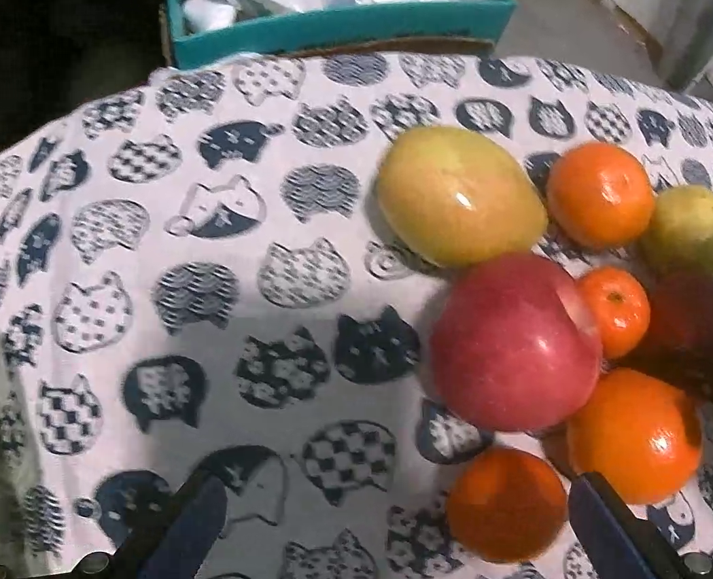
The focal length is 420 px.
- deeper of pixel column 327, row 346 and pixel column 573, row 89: pixel column 573, row 89
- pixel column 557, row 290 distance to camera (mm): 139
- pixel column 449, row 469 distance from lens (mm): 168
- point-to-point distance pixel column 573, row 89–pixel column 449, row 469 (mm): 273
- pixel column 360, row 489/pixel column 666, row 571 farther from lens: pixel column 360, row 489
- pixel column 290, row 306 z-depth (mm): 190
